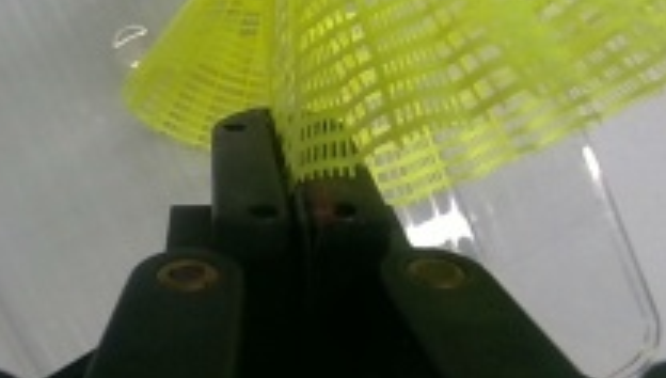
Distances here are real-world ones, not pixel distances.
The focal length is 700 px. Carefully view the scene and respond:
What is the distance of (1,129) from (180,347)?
0.162 meters

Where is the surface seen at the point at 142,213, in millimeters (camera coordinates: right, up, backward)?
(-62, -8, -219)

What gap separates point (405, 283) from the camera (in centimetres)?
8.2

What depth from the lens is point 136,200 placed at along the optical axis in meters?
0.218

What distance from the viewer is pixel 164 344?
67 millimetres

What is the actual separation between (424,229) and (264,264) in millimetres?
175

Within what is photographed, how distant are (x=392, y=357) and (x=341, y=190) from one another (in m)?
0.026

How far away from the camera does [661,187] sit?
0.312 m

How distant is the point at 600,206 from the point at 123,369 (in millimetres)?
266

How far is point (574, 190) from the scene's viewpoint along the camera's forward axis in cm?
29.1

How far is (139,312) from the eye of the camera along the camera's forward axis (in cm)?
7.1

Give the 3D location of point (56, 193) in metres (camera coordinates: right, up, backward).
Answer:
(-0.086, -0.001, -0.207)

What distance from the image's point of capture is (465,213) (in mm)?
267

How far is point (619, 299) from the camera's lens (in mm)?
300

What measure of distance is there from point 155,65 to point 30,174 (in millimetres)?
51

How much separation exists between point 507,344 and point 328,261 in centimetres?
2.5

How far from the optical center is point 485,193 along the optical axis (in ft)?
0.891

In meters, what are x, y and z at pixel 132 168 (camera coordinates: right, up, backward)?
(-0.065, 0.007, -0.217)
